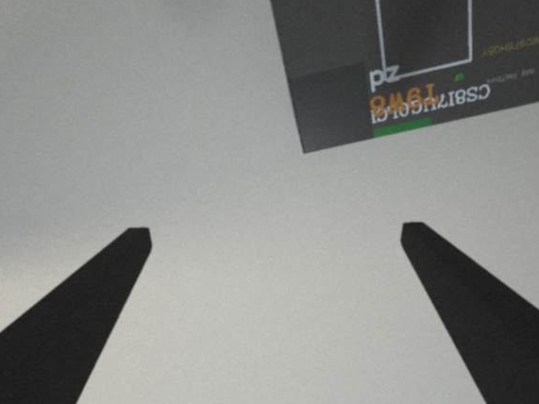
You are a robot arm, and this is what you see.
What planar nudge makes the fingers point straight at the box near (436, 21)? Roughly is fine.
7 cm right and 7 cm up in the gripper frame.
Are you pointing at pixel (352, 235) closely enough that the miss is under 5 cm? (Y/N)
N
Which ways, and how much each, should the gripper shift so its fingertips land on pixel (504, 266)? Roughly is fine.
To get to pixel (504, 266): 19 cm right, 11 cm down and 12 cm forward.
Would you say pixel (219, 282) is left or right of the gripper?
I'd say left.
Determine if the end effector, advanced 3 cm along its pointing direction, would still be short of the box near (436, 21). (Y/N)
Y
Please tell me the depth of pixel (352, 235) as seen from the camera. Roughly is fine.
It's roughly 26 cm from the lens.
